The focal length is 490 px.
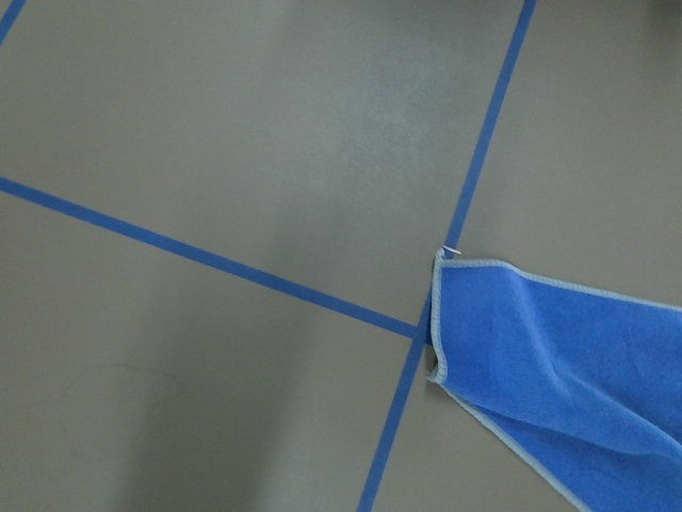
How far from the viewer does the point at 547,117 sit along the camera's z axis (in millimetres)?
422

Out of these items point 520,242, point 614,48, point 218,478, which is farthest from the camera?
point 614,48

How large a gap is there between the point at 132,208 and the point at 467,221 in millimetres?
264

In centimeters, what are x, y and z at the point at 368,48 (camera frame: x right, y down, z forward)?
(2.2, -17.5, 41.9)

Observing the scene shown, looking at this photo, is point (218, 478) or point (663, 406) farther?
point (663, 406)

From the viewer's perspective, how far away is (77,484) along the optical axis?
13.47 inches

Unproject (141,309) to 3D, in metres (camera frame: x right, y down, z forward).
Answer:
(-0.149, 0.041, 0.366)

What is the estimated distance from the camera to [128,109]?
39.3cm

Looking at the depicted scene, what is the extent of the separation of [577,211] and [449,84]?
0.495ft

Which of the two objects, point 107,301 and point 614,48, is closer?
point 107,301

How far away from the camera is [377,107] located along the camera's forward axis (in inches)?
16.16

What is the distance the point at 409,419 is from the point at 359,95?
0.26 meters

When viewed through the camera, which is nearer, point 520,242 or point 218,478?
point 218,478

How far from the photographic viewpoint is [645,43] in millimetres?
443

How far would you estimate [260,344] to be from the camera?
0.37 meters

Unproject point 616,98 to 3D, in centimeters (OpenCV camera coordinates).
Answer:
(24.0, -13.6, 43.1)

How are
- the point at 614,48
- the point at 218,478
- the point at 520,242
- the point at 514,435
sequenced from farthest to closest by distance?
the point at 614,48 > the point at 520,242 > the point at 514,435 > the point at 218,478

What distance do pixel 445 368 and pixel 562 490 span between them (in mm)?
129

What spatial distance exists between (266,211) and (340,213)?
5.8 cm

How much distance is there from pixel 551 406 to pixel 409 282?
13.7 cm

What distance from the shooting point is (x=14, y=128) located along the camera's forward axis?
38.3cm

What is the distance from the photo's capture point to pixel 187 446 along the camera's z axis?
352 mm

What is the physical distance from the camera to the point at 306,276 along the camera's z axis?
0.38m
